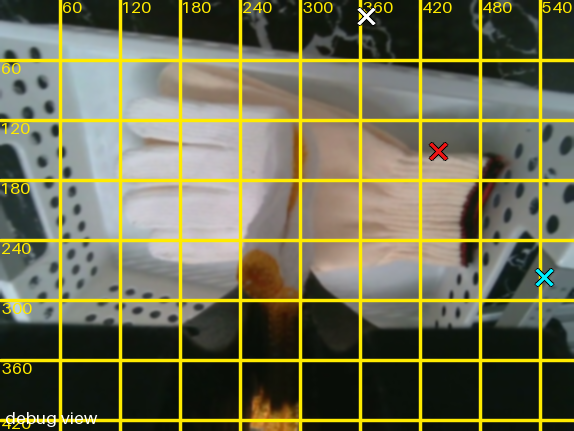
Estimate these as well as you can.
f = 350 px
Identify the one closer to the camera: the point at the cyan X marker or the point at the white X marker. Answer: the point at the cyan X marker
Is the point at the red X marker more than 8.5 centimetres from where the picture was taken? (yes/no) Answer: yes
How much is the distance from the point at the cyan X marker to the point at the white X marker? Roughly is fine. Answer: approx. 15 centimetres
